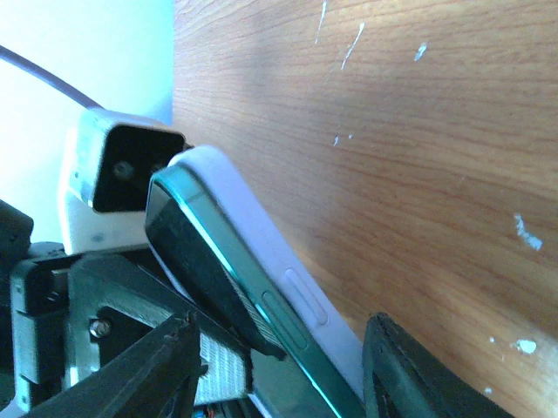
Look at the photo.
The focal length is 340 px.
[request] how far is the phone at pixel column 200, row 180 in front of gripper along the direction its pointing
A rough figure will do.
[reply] approx. 0.02 meters
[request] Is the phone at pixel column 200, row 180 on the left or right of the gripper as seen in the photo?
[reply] left
